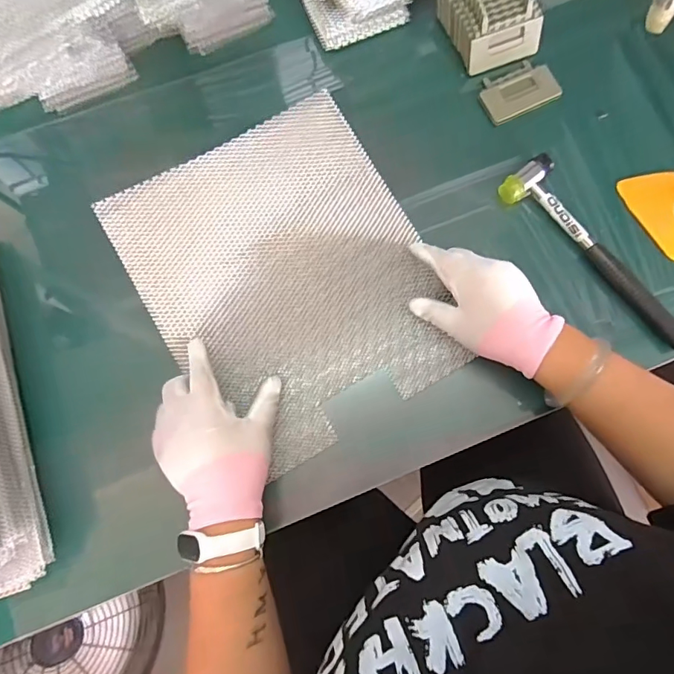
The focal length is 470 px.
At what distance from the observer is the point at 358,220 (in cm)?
50.4

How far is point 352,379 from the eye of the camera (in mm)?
481

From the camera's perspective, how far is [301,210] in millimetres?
509

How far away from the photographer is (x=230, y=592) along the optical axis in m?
0.387

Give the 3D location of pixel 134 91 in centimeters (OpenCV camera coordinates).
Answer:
(-23.7, -28.9, 58.0)

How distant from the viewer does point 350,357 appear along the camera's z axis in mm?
484

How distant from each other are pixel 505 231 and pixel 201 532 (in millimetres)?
843

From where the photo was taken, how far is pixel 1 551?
16.30 inches

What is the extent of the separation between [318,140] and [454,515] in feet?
1.294

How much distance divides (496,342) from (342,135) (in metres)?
0.274

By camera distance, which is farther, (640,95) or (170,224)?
(640,95)

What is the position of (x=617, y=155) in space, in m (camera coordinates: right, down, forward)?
(0.432, -0.280, 0.703)

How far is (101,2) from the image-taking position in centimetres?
43.5

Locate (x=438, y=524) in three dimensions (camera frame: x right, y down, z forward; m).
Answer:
(0.074, 0.136, 0.336)

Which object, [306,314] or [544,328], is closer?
[544,328]

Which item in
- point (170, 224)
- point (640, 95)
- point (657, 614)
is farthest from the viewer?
point (640, 95)

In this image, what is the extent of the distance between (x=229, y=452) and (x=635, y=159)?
69.4 cm

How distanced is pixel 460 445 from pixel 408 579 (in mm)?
259

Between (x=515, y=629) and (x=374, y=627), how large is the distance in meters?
0.080

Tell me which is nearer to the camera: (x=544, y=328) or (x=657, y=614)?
(x=657, y=614)

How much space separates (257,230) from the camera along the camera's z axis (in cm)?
51.2

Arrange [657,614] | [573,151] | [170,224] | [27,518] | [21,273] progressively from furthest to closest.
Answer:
[573,151], [21,273], [170,224], [27,518], [657,614]

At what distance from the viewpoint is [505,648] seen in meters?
0.248
